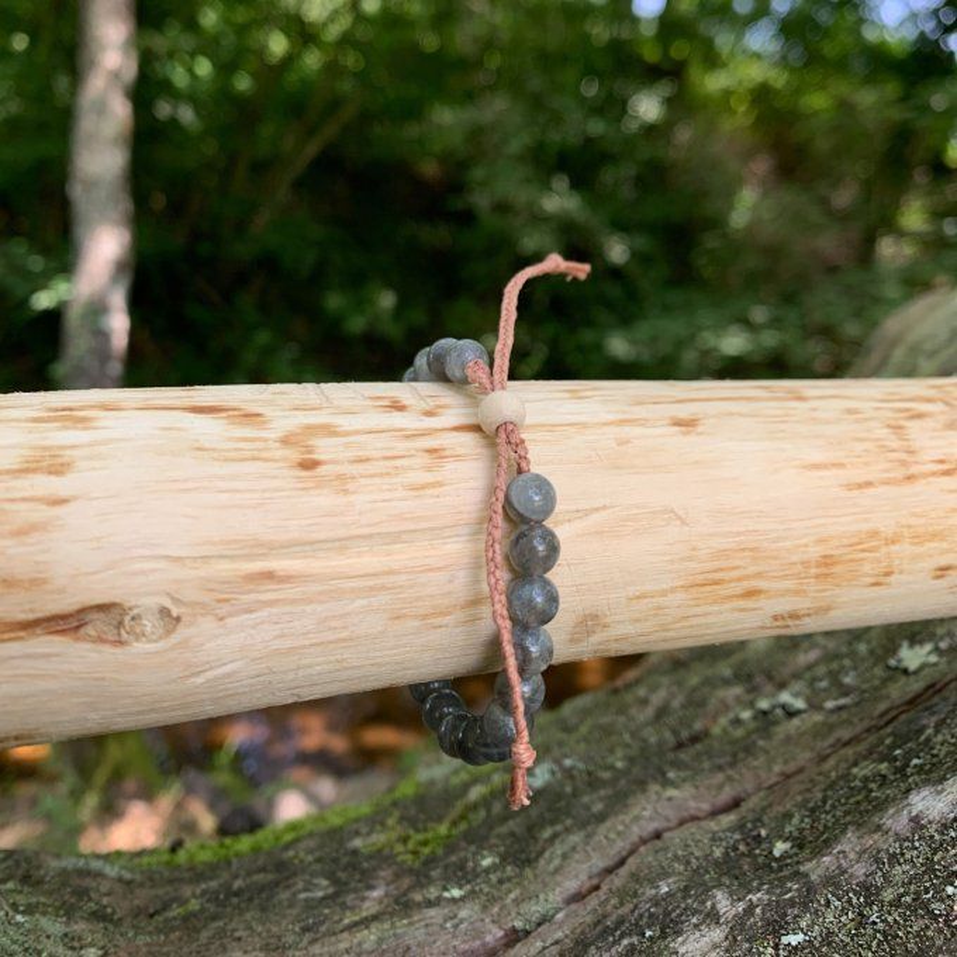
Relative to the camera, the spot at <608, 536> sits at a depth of 19.8 cm.
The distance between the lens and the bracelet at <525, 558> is 18.8 cm.
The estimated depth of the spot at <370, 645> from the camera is 19.0 cm.
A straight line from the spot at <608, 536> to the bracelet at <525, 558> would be 1.6 cm long.
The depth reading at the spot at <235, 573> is 17.9 cm.
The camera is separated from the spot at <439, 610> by 19.1 cm.
